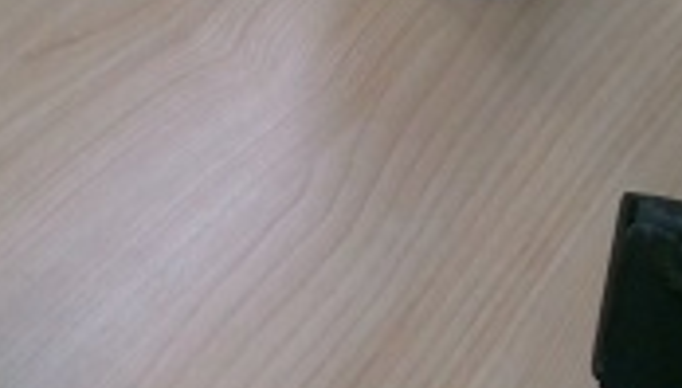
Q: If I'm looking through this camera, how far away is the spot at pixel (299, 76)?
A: 0.290 m
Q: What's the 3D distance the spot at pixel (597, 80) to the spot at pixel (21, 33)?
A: 0.199 m
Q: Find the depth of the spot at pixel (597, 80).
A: 0.318 m
